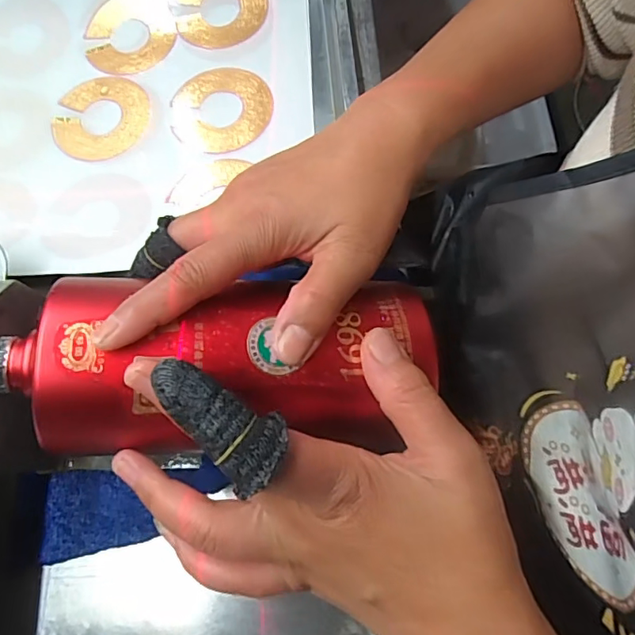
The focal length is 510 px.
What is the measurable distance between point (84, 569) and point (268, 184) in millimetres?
253

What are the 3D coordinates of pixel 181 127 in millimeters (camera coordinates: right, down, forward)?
(-111, -156, 390)

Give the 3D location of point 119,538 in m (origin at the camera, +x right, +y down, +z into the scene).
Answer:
(-0.122, 0.131, 0.315)

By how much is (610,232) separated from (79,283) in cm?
22.8

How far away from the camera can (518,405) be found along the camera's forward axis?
0.971ft

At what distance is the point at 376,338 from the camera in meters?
0.224

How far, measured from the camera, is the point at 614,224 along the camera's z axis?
0.210 m

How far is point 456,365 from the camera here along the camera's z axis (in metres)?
0.282

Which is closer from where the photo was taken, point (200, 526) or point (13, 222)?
point (200, 526)

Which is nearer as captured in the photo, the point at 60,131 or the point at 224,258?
the point at 224,258

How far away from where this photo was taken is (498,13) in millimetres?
291

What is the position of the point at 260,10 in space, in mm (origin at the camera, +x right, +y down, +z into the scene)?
(-51, -273, 422)

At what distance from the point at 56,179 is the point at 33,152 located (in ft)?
0.130

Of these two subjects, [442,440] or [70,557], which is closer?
[442,440]

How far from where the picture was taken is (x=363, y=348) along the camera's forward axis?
0.224 m

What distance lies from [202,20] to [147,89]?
8.5 centimetres

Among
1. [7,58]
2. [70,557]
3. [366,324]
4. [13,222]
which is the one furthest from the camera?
[7,58]

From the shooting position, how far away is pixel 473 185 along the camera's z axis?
431mm

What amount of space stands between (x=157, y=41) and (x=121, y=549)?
0.398 m

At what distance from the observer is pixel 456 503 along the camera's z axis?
208 millimetres

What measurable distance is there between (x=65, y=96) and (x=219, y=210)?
0.272 metres

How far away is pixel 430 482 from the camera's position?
0.683 ft

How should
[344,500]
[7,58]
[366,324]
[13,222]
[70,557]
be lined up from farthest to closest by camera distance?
[7,58] → [13,222] → [70,557] → [366,324] → [344,500]
